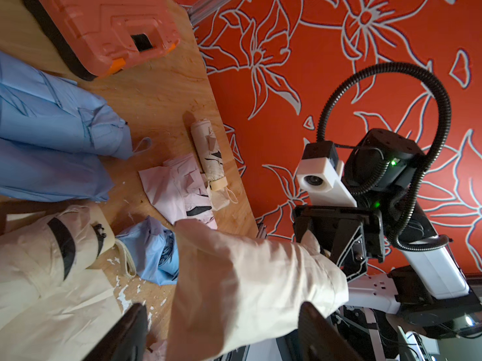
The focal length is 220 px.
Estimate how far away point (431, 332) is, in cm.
42.7
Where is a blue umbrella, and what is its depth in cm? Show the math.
Location: (33, 107)
Opposite edges: (32, 144), (60, 77)
Size in pixels = √((60 − 32)² + (144 − 77)²) = 73 px
Physical size ≈ 7.2 cm
Distance from the camera = focal length × physical size ÷ size in pixels = 220 × 7.2 ÷ 73 = 21.7 cm
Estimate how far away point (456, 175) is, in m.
0.615
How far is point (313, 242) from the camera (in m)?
0.249
